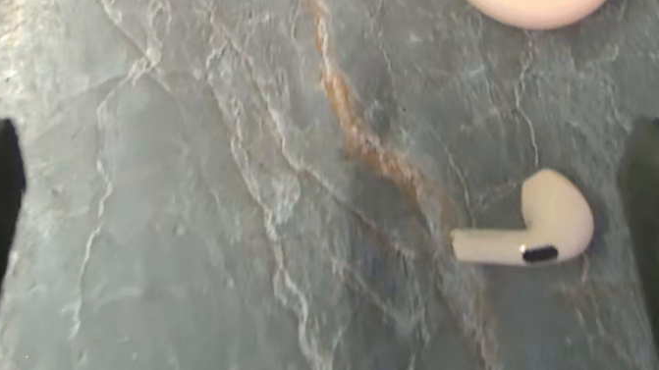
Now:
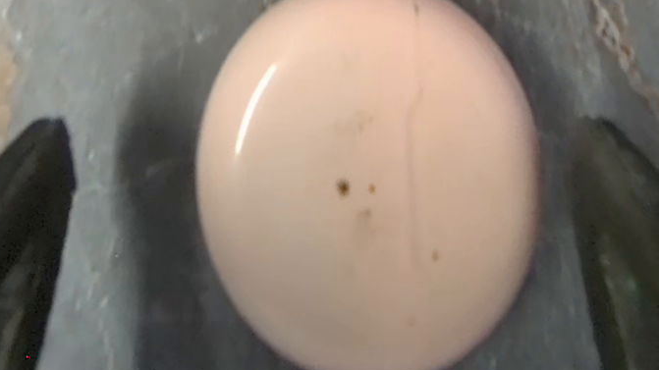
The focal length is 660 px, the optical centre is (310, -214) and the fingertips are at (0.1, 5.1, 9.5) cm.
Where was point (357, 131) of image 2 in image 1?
out of view
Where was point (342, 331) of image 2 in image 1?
out of view
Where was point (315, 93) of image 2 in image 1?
out of view
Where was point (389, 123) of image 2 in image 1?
out of view
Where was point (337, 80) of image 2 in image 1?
out of view
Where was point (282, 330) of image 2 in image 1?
[496, 1]
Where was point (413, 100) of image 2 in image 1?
out of view
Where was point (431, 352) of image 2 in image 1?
out of view
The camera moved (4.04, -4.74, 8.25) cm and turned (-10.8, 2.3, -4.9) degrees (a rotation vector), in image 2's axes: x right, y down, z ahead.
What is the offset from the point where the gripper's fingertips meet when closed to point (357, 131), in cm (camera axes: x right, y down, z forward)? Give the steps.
Match in image 1: out of view, so can't triangulate
Depth by eye ~ 9.1 cm
Right of the camera ~ 0.7 cm
Down from the camera ~ 4.4 cm
Offset = (right, down, depth) - fingertips = (0.7, 4.4, 9.1) - (0.1, 5.1, 9.5) = (0.6, -0.7, -0.4) cm
Between the fingers? yes
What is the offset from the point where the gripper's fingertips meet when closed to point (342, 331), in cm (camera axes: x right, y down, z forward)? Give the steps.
Match in image 1: out of view, so can't triangulate
Depth by eye ~ 8.8 cm
Right of the camera ~ 0.4 cm
Down from the camera ~ 6.8 cm
Offset = (right, down, depth) - fingertips = (0.4, 6.8, 8.8) - (0.1, 5.1, 9.5) = (0.3, 1.7, -0.7) cm
Between the fingers? maybe
